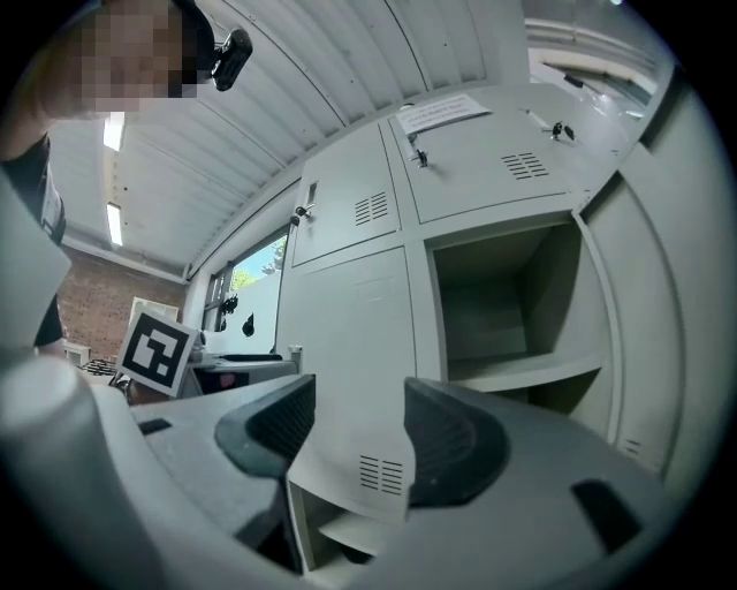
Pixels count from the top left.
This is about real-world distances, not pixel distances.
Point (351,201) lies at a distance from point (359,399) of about 37.4cm.
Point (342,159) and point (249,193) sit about 192.2cm from each other.
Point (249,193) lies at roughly 166.1cm from the camera.
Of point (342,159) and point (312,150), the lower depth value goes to point (342,159).
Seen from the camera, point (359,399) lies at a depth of 23.3cm.
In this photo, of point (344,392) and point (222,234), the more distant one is point (222,234).
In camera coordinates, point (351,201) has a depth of 34.9cm.
